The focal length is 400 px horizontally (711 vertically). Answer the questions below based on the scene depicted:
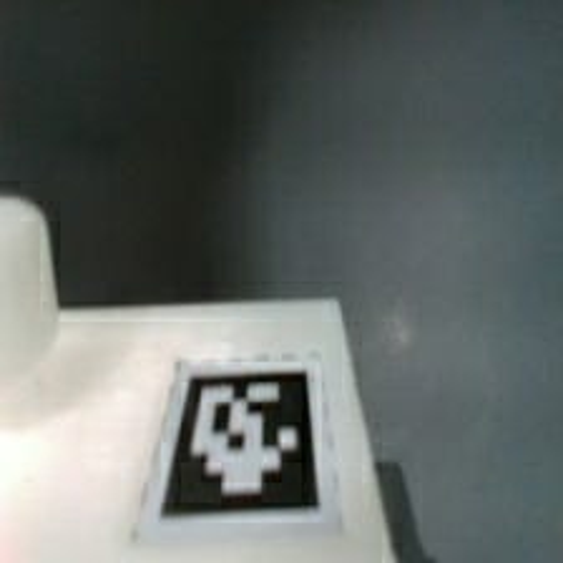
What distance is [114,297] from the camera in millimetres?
131

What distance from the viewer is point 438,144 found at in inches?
5.17

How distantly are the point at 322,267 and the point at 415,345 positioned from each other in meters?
0.04

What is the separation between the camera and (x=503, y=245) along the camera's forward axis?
0.465ft

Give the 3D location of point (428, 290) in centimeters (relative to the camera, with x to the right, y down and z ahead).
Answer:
(5.1, 0.3, 14.3)

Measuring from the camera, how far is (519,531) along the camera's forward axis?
173 mm

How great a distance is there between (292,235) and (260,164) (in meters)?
0.02

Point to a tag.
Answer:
[240, 433]

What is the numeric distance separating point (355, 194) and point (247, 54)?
43 millimetres

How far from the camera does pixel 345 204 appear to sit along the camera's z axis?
0.434 ft

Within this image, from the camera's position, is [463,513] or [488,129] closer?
[488,129]

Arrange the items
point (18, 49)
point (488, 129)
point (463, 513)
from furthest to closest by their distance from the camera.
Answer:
point (463, 513) > point (488, 129) > point (18, 49)

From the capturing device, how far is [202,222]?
0.13 meters

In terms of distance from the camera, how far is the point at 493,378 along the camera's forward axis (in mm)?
154

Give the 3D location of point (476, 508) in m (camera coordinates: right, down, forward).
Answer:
(0.080, 0.055, 0.167)

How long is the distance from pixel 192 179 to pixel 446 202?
0.09 metres

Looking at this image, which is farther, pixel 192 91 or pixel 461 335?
pixel 461 335

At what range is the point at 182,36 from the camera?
0.12 meters
